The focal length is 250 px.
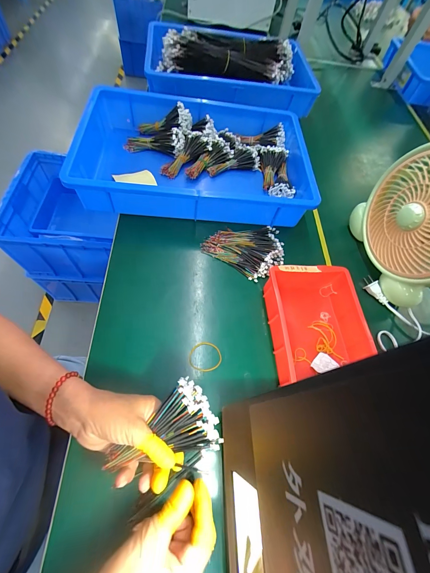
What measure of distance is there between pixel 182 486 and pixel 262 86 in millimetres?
814

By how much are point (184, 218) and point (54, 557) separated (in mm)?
487

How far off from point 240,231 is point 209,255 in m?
0.086

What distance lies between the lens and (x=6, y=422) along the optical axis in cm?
23.7

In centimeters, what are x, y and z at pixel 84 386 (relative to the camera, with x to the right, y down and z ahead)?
(-14.6, 11.2, 28.4)

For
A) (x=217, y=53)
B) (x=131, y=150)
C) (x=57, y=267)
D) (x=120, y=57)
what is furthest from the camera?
(x=120, y=57)

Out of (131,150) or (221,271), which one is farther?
(131,150)

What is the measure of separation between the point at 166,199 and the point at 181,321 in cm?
20.8

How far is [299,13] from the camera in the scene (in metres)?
0.972

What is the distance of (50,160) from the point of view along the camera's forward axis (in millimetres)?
922

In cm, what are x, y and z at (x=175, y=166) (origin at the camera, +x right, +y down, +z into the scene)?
(-8.3, -25.3, 53.5)

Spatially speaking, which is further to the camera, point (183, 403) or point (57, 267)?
point (57, 267)

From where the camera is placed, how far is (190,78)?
0.619m

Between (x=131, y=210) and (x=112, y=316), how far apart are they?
202 millimetres

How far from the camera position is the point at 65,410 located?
0.266m

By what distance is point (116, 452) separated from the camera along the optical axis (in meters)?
0.268

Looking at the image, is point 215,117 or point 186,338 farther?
point 215,117

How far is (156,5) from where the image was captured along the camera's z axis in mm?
954

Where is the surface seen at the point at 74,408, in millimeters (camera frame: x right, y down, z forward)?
(-146, 126, 263)

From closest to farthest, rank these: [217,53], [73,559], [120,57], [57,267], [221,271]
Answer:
1. [73,559]
2. [221,271]
3. [217,53]
4. [57,267]
5. [120,57]

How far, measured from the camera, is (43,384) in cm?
28.3

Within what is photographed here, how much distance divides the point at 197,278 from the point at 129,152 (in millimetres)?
349

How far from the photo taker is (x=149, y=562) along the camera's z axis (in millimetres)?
211
